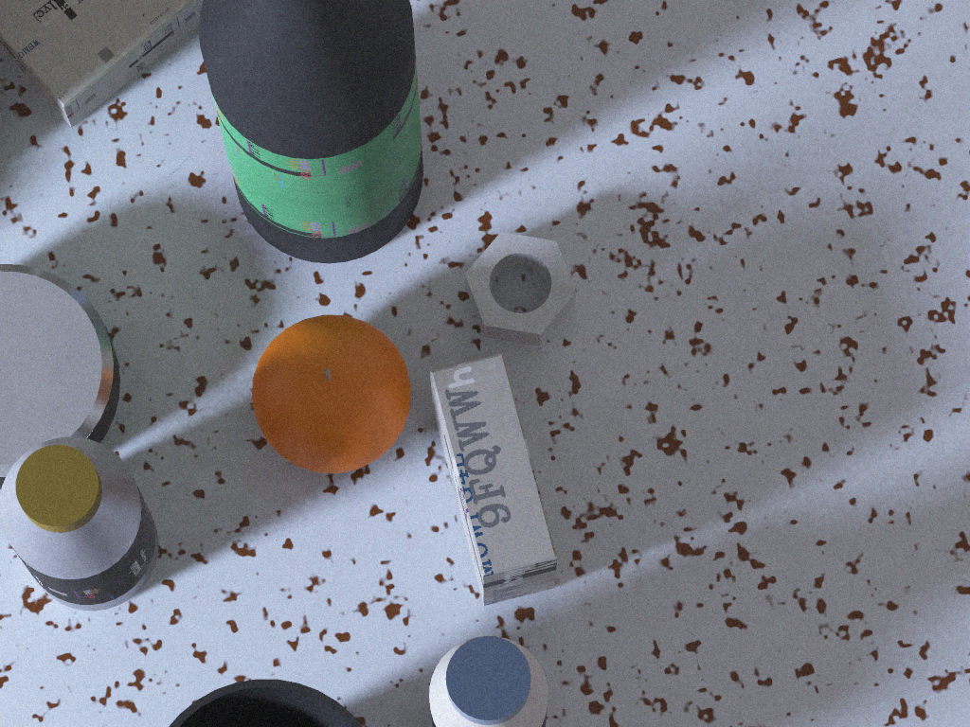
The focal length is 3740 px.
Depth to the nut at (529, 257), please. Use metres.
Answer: 1.48 m
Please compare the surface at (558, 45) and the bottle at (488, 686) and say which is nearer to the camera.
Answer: the bottle at (488, 686)
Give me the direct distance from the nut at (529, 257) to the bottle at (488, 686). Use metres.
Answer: 0.23 m
